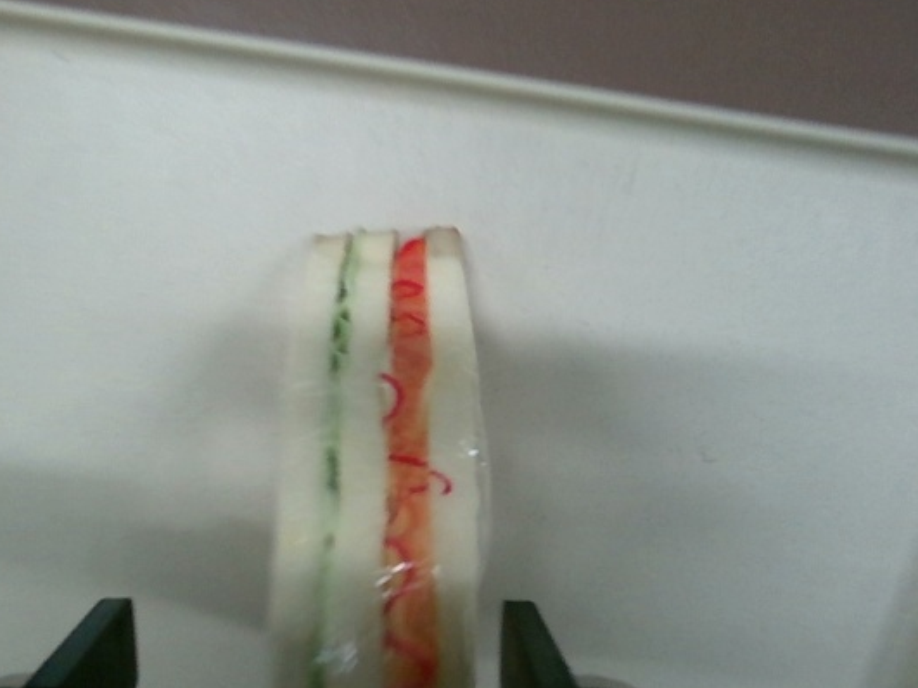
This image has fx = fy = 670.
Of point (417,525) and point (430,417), point (417,525) is higher.
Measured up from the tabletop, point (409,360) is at 5.0 cm.
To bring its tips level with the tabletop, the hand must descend 7.2 cm.
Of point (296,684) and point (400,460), point (400,460) is lower.
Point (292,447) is 6.6 cm above the tabletop.
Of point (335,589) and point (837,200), point (335,589) is higher.
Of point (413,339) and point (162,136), point (413,339) is higher.
